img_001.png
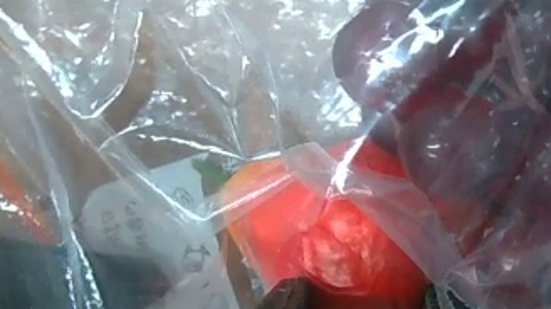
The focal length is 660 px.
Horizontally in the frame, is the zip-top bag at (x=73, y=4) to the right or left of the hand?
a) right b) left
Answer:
b
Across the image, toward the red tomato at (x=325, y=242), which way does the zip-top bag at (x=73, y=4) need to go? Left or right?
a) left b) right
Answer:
b
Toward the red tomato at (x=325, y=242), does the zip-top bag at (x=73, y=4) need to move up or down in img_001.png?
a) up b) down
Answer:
b
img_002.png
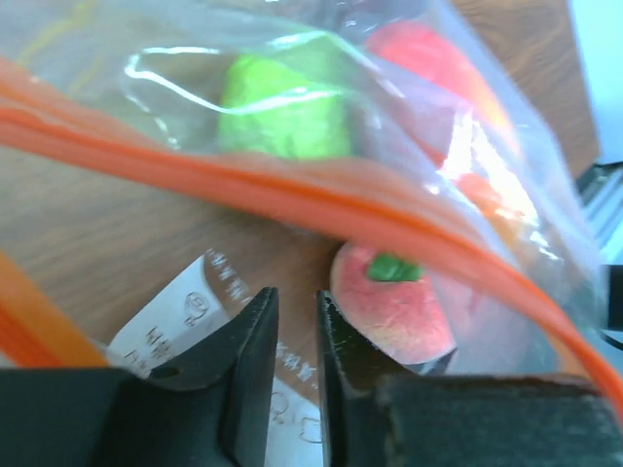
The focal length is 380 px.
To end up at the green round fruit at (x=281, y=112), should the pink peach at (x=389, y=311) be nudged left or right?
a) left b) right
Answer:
a
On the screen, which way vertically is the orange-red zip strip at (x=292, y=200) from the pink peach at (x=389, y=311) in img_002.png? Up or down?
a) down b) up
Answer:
b
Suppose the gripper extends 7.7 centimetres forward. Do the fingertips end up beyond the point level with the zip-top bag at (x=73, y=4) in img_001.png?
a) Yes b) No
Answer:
b
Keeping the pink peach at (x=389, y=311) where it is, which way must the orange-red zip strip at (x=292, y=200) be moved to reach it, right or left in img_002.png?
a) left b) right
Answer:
b
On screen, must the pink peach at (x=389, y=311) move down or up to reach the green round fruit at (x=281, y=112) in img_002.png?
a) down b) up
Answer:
b
